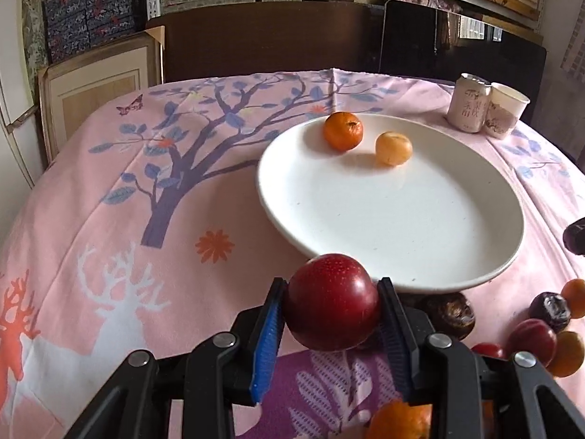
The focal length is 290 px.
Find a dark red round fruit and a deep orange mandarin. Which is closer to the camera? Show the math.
Dark red round fruit: pixel (330, 305), depth ≈ 9.7 cm
Deep orange mandarin: pixel (343, 131), depth ≈ 30.4 cm
Compare the depths: 9.7 < 30.4
Closer: dark red round fruit
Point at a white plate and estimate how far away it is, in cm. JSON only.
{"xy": [382, 216], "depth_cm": 25.7}
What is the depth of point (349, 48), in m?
1.029
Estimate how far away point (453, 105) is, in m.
0.426
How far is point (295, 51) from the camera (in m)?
1.002
